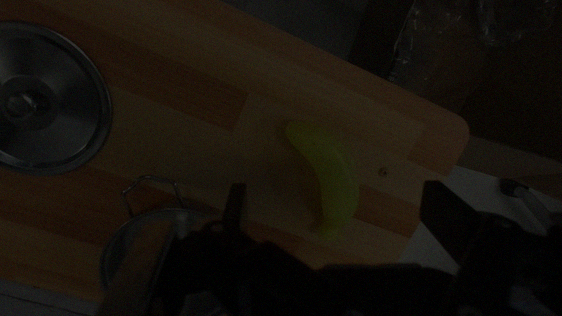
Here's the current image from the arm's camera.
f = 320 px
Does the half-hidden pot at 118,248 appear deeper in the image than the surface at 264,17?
No.
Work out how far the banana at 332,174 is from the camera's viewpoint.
22.9 cm.
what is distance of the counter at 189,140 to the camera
23.0 cm.
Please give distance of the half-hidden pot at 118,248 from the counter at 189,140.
9.3 cm.
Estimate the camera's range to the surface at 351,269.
9.8 cm.
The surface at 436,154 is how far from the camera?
25.4 cm.
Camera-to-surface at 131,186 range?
21.4 cm.
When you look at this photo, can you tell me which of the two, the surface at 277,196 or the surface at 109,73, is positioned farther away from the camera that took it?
The surface at 277,196.
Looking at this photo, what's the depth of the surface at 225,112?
22.7 cm.
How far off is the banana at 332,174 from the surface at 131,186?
13.7 cm.
